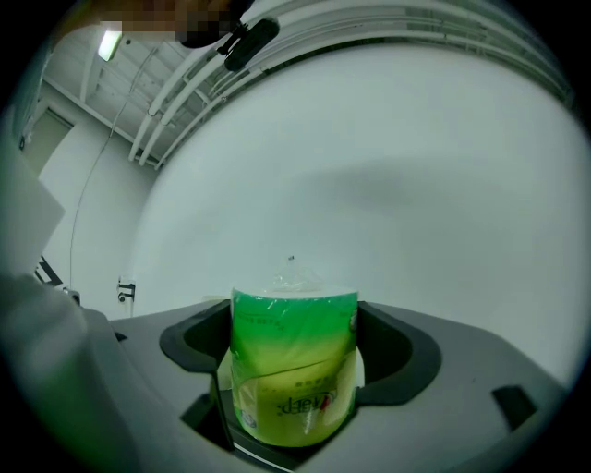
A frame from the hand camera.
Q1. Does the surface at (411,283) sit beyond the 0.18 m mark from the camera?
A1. No.

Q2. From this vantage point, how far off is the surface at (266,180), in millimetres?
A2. It's roughly 231 mm from the lens.

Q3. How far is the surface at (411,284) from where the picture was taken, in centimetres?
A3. The surface at (411,284) sits about 9.9 cm away.

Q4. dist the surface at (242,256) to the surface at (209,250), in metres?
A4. 0.093 m or so.

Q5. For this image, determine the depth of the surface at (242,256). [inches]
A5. 7.8 in, roughly.

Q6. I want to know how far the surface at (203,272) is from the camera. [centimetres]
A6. I'd say 22.8 cm.

